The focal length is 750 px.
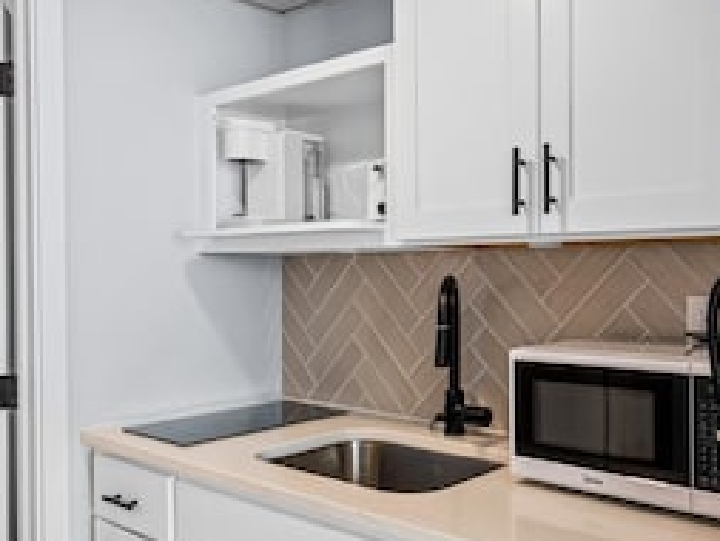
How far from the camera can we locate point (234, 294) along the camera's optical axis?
2546 millimetres

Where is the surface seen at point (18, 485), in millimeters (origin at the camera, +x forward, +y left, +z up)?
(2143, 905, -584)

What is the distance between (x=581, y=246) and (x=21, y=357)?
1.51 metres

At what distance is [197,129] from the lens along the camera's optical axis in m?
2.42

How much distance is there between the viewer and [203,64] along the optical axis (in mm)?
2454

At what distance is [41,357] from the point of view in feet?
6.87

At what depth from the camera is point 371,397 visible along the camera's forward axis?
2.33 m

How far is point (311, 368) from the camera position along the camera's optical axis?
2.55 meters

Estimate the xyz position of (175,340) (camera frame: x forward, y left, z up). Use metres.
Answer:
(2.38, 0.55, -0.22)

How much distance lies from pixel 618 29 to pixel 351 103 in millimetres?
1040

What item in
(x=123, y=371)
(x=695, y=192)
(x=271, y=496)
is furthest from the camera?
(x=123, y=371)

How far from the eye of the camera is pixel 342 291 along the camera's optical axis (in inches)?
95.9

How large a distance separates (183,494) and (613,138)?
125 centimetres

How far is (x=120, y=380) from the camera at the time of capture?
2259 millimetres

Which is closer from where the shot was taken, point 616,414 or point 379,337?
point 616,414

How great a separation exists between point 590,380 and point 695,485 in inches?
10.9

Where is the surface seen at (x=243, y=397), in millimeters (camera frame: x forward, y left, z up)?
(2554, 370, -424)

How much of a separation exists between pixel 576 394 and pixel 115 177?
4.82ft

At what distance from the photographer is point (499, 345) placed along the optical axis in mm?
1975

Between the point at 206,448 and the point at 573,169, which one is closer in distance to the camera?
the point at 573,169

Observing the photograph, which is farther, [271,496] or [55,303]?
[55,303]

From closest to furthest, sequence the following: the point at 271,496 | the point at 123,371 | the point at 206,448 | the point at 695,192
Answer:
the point at 695,192, the point at 271,496, the point at 206,448, the point at 123,371

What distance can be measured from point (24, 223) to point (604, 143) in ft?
5.00
